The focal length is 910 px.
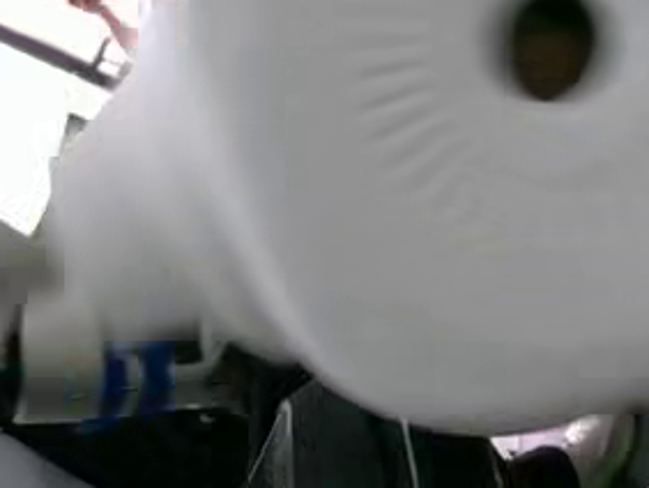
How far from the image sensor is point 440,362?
6.1cm

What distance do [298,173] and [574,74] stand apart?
0.069 feet

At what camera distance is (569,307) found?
62 millimetres

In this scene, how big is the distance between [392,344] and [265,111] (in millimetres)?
18

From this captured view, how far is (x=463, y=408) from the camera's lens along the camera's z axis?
0.203ft

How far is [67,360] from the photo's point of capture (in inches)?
12.18

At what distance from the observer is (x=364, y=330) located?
0.06 meters

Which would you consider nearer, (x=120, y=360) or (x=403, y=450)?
(x=403, y=450)

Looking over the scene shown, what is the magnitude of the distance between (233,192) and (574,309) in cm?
2.5

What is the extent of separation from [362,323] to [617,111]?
23 millimetres

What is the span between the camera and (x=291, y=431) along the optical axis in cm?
7.5

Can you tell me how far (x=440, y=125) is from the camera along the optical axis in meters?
0.06

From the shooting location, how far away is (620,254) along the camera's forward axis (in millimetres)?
63

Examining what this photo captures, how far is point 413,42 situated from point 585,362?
0.03m

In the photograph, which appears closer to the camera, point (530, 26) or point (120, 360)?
point (530, 26)

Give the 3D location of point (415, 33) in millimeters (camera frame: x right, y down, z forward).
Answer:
(6, -14, 62)

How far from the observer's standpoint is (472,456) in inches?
2.85

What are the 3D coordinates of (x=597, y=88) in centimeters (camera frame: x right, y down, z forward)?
(1.9, -1.1, 6.5)

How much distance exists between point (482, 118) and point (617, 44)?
0.01 meters

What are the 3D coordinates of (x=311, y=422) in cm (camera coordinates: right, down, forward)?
(-0.1, 1.5, 7.5)
